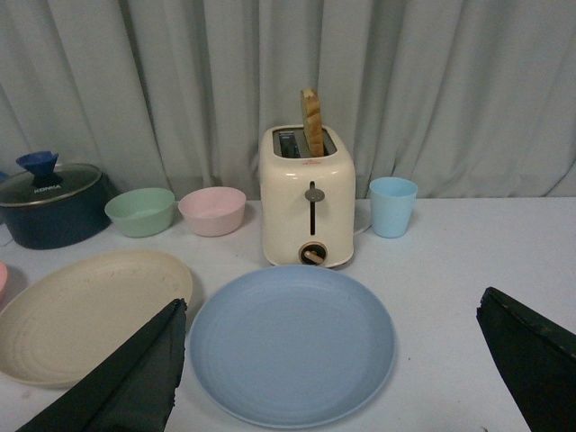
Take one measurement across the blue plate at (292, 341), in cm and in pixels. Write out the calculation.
Real size ≈ 21.8 cm
Edges: (190, 347), (394, 347)
Size in the image = 394 - 190 = 204 px
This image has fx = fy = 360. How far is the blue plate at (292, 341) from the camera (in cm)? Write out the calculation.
Distance from the camera = focal length * real size / size in the image = 360 * 21.8 / 204 = 38.5 cm
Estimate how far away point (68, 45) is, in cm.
55.4
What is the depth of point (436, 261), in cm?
54.4
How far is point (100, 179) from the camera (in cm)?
63.6
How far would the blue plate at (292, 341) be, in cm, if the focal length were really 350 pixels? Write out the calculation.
Distance from the camera = focal length * real size / size in the image = 350 * 21.8 / 204 = 37.4 cm
